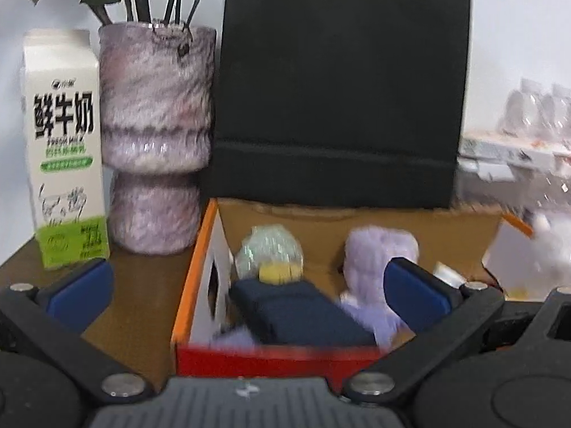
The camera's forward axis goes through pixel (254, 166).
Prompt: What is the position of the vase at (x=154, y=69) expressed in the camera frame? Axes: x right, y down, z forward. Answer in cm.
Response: [-8.7, -8.1, 38.1]

